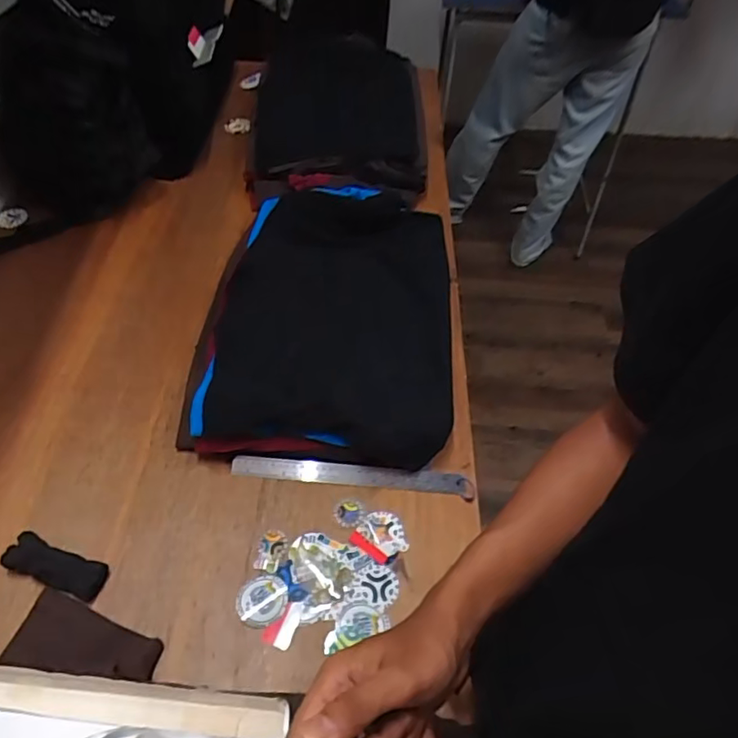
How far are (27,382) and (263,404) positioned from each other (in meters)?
0.393

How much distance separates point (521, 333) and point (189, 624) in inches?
64.49

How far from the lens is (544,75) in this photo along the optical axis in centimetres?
185.0

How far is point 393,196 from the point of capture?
3.657ft

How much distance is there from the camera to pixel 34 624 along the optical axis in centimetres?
63.4

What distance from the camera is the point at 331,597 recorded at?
695mm

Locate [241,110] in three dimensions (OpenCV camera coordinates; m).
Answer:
(-0.301, -0.602, 1.350)

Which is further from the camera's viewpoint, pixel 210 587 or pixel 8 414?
pixel 8 414

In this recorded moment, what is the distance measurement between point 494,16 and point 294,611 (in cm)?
214.8

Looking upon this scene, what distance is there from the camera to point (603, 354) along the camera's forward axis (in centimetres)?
209.0

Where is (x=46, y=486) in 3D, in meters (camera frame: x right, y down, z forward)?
(-0.448, 0.164, 0.750)

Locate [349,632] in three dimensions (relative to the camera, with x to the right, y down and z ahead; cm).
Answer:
(-2.4, 31.7, 66.8)

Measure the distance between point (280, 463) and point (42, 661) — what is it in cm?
36.6

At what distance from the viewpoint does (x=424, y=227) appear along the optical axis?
1066 millimetres

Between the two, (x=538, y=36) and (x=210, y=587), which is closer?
(x=210, y=587)

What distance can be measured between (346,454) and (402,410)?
99 mm

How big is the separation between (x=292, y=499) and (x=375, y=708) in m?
0.479

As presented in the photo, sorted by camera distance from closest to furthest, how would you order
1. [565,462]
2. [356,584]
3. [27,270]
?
[565,462]
[356,584]
[27,270]

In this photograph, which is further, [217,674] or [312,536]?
[312,536]

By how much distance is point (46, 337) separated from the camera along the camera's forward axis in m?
0.904

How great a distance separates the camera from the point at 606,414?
0.476 m

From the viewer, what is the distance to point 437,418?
2.607 feet

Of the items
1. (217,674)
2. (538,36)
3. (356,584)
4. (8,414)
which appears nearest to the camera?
(217,674)
